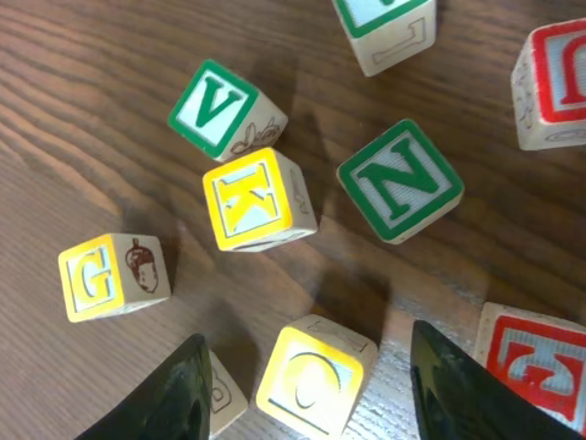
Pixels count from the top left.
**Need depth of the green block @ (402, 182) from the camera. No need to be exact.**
0.12 m

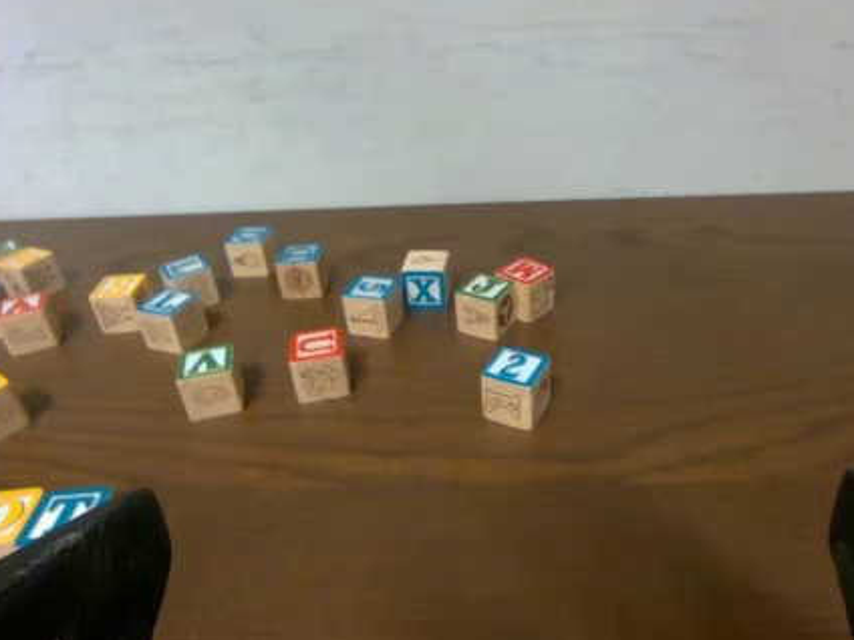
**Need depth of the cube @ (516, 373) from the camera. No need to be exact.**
0.35 m

